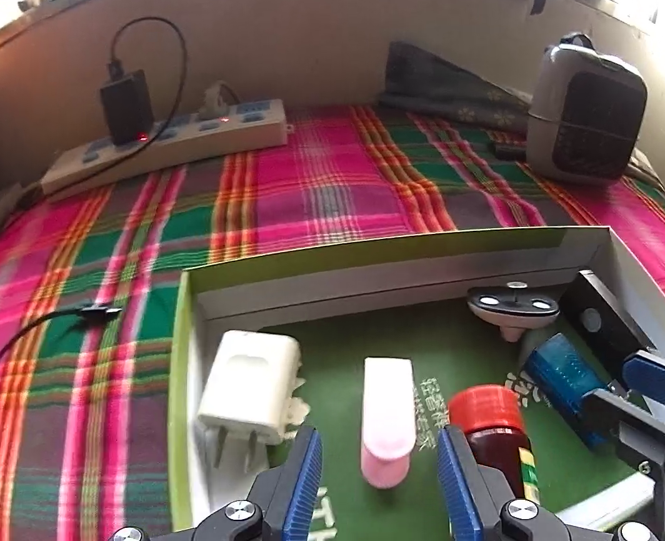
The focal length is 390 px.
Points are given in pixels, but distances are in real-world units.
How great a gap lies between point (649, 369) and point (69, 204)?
1.446 feet

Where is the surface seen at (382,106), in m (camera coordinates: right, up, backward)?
(0.055, 0.201, -0.435)

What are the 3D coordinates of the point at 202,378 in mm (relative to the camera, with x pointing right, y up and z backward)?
(-59, -46, -162)

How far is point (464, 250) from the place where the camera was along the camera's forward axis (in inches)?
7.44

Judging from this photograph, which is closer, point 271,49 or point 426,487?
point 426,487

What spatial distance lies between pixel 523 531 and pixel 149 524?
136 mm

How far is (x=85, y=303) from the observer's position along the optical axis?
20.6cm

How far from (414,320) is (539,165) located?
22.7cm

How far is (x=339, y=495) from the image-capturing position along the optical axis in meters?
0.124

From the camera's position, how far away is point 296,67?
1.322ft

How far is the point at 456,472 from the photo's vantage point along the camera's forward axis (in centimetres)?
8.5

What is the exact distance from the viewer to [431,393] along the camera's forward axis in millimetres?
155

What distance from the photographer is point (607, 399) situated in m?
0.106

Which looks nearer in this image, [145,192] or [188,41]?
[145,192]

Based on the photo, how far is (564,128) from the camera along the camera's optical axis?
0.273 m

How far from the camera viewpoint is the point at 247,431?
0.434 ft

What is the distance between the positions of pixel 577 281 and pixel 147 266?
25.2 centimetres

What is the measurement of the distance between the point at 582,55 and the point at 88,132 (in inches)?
20.67

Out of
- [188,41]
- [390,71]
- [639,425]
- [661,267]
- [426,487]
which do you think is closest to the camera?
[639,425]

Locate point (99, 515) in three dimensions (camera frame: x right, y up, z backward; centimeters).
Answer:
(-10.3, -9.5, -11.6)

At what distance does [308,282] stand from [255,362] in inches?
2.05

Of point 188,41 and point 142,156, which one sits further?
point 188,41

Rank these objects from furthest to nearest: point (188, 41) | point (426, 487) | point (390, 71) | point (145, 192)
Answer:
point (390, 71) > point (188, 41) > point (145, 192) > point (426, 487)
